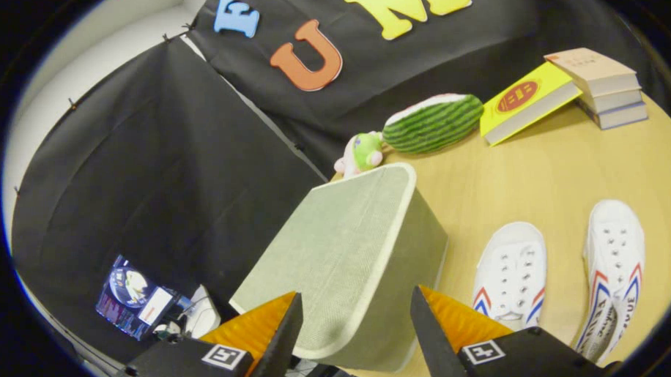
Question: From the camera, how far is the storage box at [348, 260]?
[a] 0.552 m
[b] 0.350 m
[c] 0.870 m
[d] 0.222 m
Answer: d

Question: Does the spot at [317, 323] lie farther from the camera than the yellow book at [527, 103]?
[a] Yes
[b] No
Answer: b

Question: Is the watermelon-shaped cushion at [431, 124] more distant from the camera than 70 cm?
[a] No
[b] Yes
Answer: a

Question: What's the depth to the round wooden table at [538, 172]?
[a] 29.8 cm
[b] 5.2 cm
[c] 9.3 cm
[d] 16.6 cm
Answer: a

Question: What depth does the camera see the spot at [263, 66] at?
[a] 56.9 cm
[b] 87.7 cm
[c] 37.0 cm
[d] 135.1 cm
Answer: b

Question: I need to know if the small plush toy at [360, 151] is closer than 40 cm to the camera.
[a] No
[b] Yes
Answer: a

